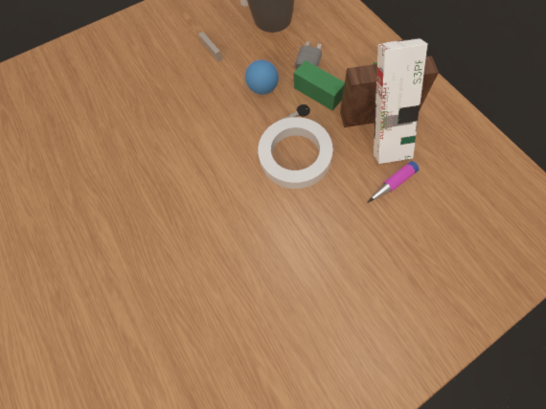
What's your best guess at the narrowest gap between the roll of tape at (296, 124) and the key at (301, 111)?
About 1cm.

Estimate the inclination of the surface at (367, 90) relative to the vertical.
About 0°.

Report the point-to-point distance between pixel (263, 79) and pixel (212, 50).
About 14cm.

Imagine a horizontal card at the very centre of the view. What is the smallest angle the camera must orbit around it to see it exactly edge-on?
About 69°.

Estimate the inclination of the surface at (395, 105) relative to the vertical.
About 28°.

